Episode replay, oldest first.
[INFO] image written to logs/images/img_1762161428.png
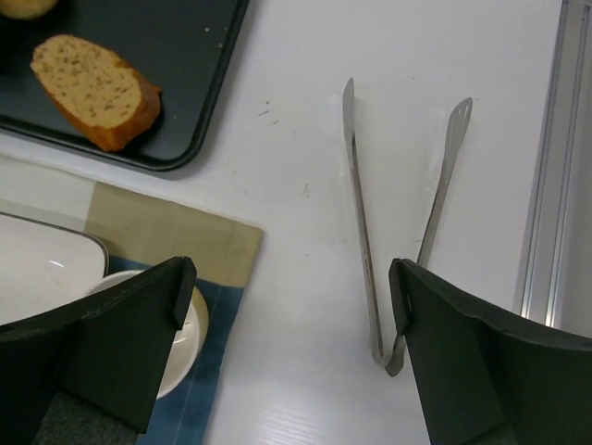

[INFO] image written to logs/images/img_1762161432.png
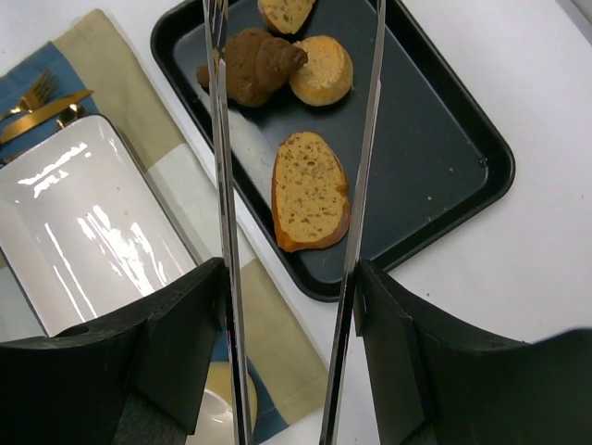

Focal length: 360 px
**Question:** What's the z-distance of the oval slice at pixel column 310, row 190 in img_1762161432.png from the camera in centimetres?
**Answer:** The depth is 33.9 cm.

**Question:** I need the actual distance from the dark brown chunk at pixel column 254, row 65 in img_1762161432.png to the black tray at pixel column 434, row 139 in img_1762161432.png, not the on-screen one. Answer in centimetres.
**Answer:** Around 19.1 cm.

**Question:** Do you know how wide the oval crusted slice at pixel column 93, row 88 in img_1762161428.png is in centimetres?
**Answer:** 7.3 cm, roughly.

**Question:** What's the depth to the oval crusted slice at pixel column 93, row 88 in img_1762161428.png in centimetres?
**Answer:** 30.7 cm, roughly.

